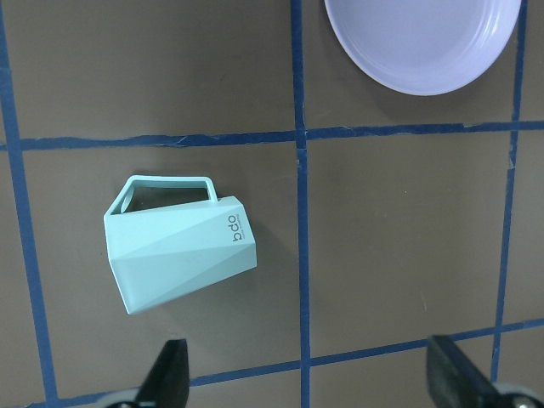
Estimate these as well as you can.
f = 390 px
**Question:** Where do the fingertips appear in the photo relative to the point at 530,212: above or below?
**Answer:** In the photo, the fingertips are below the point at 530,212.

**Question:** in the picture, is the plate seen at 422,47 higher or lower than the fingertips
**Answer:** In the picture, the plate seen at 422,47 appears higher than the fingertips.

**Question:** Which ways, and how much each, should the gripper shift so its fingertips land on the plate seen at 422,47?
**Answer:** The plate seen at 422,47 is 12.8 centimetres right, 18.4 centimetres up and 24.4 centimetres forward.

